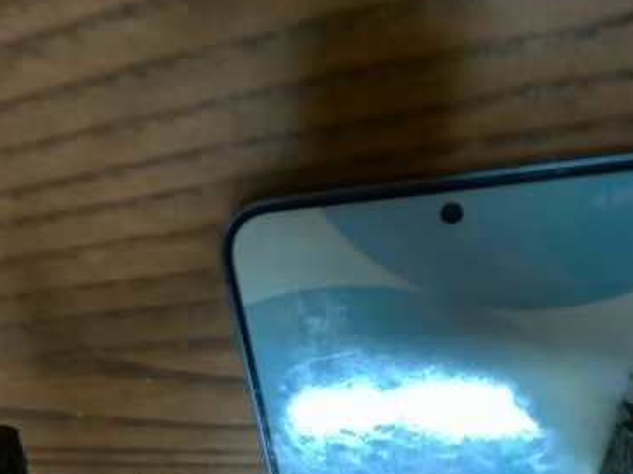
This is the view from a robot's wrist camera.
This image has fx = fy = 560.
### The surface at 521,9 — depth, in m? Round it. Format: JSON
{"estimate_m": 0.08}

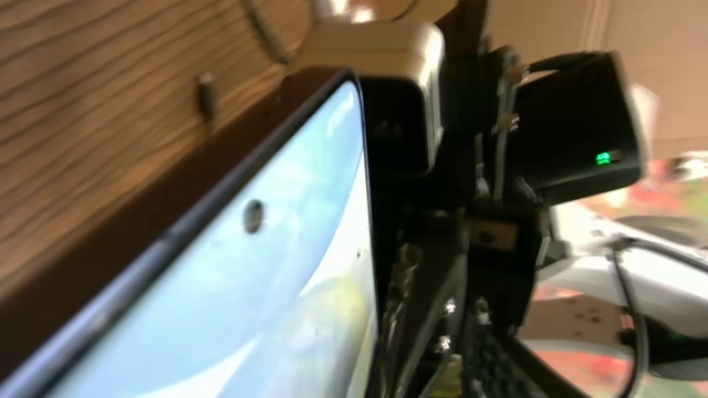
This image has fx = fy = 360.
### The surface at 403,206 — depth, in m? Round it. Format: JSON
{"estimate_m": 0.14}

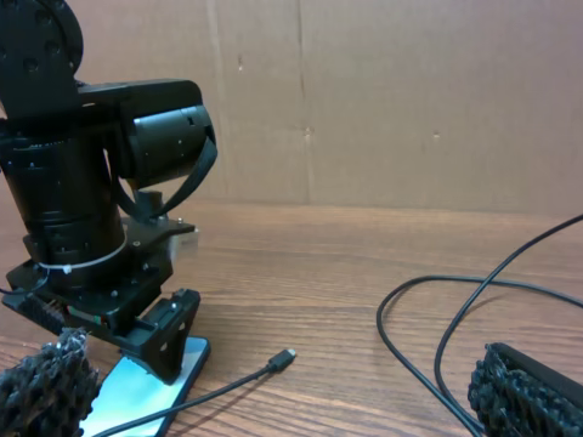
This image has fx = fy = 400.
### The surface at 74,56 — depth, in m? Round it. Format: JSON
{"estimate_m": 0.21}

